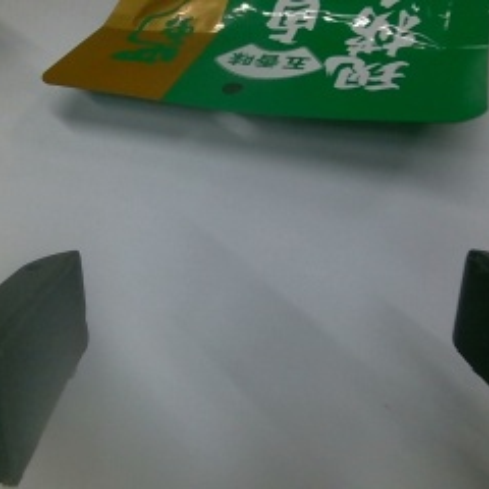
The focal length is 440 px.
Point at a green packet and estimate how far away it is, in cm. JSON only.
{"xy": [351, 60], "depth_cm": 15.9}
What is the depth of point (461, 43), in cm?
15.2
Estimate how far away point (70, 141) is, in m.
0.181
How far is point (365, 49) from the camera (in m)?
0.161
